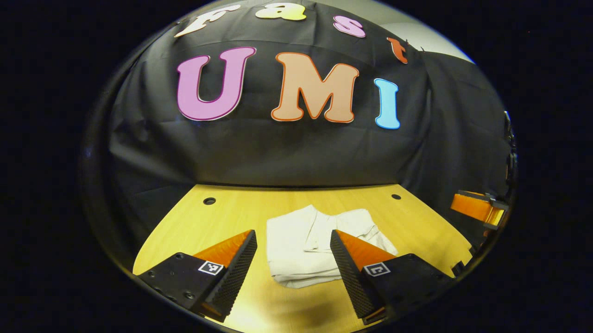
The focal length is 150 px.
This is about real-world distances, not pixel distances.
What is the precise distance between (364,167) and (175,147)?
2.674 feet

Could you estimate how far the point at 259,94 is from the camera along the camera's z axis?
415 millimetres

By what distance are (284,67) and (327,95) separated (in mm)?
182

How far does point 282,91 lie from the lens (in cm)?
41.8

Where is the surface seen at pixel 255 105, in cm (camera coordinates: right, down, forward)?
(-13.7, -23.6, 43.5)

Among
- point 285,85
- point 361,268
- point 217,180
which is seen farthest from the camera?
point 217,180

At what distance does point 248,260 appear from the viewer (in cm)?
9.9

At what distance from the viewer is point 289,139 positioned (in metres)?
0.527

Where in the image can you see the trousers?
(305, 247)

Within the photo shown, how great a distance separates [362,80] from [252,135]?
474 mm

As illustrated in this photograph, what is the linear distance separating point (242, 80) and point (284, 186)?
0.505 m

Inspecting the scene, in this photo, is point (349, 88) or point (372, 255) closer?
point (372, 255)

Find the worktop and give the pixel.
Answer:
[194, 226]

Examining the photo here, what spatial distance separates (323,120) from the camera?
0.494 meters

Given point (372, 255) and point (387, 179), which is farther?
point (387, 179)

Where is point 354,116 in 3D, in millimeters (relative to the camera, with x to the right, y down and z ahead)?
(219, -224, 497)

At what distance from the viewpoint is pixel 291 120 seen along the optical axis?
1.554ft

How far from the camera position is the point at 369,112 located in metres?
0.497

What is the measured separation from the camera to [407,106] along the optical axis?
0.474 m
